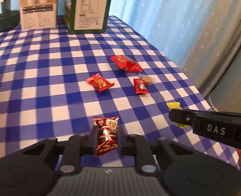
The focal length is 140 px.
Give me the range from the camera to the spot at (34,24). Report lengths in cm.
Roughly 36.5cm
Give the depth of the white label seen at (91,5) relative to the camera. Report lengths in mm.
Roughly 342mm
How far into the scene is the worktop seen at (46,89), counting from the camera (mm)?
Roughly 232mm
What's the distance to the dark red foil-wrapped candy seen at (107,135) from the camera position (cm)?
Roughly 14.1cm
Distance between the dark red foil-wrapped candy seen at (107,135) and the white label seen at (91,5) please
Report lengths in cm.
Roughly 37.9cm
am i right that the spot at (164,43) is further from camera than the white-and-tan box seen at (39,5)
Yes
